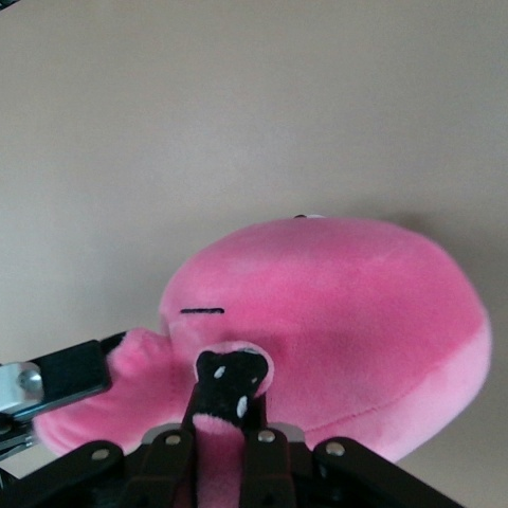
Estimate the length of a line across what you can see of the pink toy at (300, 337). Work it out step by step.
Physical size ≈ 18.0 cm
Endpoints: (127, 334), (489, 342)
Size in the image = √((489 - 127)² + (342 - 334)²) = 362 px
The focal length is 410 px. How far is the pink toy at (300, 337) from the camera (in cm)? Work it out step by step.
Depth = focal length × physical size / size in the image = 410 × 18.0 / 362 = 20.4 cm
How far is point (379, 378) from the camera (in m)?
0.17
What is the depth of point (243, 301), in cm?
19.3
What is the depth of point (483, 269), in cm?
44.3
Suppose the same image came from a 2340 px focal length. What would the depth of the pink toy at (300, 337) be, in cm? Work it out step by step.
Depth = focal length × physical size / size in the image = 2340 × 18.0 / 362 = 116.4 cm
